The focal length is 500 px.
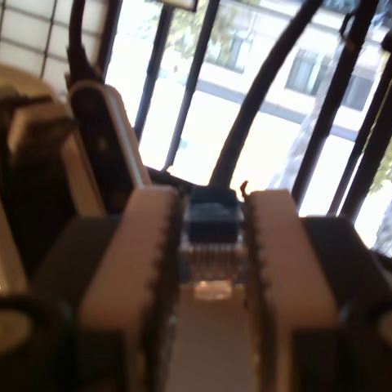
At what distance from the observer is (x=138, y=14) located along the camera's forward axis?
2.593 metres

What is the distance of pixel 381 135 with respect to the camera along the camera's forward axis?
2487mm

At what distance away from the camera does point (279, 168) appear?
2790 mm

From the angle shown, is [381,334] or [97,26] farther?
[97,26]

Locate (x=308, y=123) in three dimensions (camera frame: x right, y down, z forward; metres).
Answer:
(0.622, -0.402, 2.714)

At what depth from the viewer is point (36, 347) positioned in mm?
65

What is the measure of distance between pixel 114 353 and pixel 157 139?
2.761m

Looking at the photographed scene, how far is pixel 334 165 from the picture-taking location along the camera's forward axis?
2.760 m

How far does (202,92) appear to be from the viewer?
9.143 feet

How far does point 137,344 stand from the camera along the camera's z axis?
70 millimetres

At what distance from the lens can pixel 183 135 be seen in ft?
9.316

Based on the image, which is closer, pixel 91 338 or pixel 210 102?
pixel 91 338

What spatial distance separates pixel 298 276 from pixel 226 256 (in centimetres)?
2.2

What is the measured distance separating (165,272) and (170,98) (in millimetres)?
2721

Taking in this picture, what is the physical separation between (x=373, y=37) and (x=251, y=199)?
9.236ft

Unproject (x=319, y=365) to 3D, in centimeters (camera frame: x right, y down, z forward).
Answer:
(1.7, 2.3, 6.8)

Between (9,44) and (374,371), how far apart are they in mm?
2702

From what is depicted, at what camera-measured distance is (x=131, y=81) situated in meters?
2.701

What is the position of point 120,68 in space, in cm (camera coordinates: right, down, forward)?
(-40.2, -68.2, 269.3)

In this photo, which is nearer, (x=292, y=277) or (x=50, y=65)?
(x=292, y=277)
